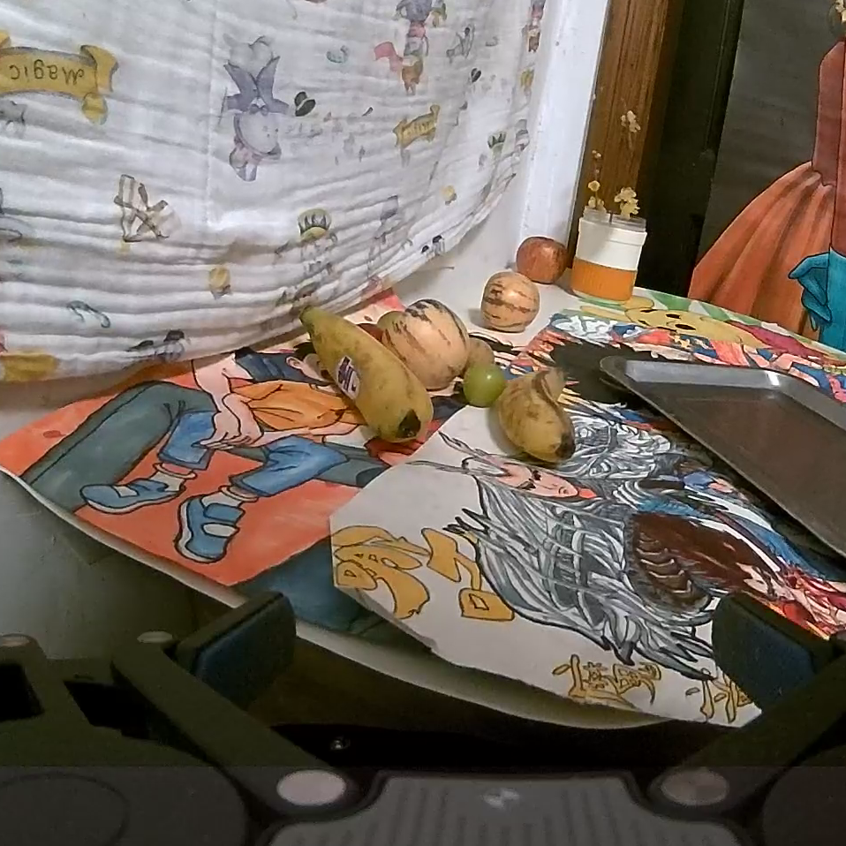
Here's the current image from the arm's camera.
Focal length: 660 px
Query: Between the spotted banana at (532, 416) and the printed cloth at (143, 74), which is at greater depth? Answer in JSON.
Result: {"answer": "spotted banana"}
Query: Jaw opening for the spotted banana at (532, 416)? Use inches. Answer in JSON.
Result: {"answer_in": 1.4}
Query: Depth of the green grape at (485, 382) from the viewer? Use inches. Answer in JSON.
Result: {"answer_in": 14.6}
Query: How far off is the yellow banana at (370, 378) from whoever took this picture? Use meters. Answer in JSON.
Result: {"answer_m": 0.328}
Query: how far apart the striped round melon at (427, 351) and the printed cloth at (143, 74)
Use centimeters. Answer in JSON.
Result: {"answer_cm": 21.4}
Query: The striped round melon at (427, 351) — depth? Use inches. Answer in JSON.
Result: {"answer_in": 14.4}
